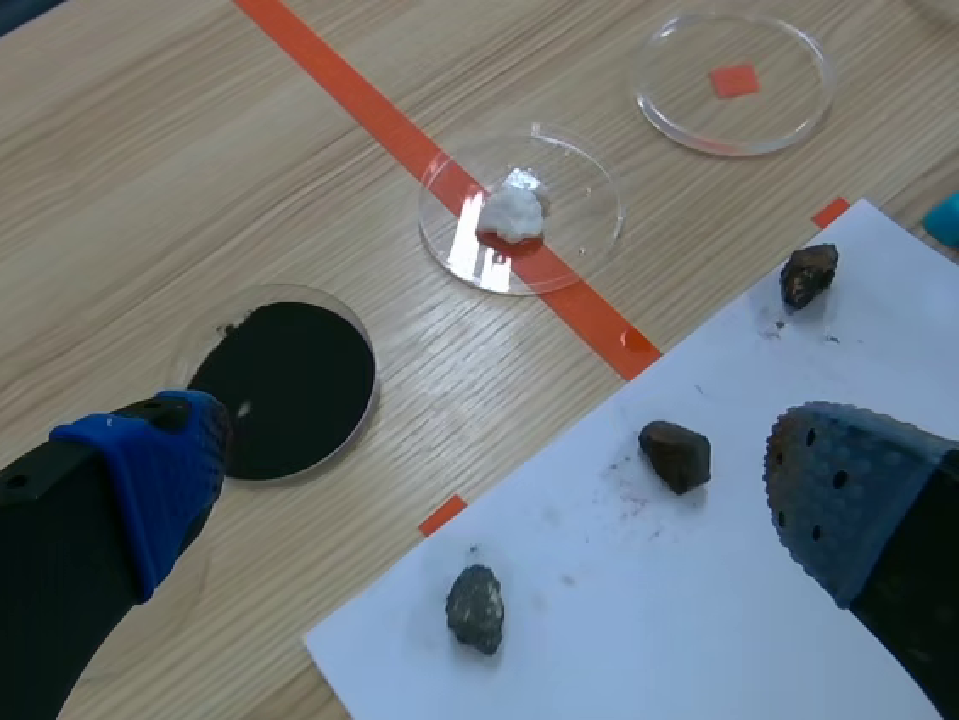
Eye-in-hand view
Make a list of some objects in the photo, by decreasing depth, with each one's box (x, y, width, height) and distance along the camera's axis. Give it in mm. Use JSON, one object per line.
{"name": "petri dish", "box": [633, 5, 202, 151], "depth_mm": 324}
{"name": "orange tape strip", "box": [709, 63, 51, 37], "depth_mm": 323}
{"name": "petri dish", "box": [419, 122, 206, 173], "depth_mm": 301}
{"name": "orange tape strip", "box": [813, 197, 37, 32], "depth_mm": 292}
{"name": "white rock", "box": [477, 185, 68, 60], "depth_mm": 287}
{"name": "orange tape strip", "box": [233, 0, 427, 380], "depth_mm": 282}
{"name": "black powder", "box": [188, 302, 187, 179], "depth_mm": 279}
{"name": "dark rock", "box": [781, 245, 57, 66], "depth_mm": 260}
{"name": "orange tape strip", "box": [419, 494, 49, 43], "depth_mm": 254}
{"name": "dark rock", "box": [638, 421, 73, 73], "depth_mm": 236}
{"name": "dark rock", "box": [446, 565, 58, 90], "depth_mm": 222}

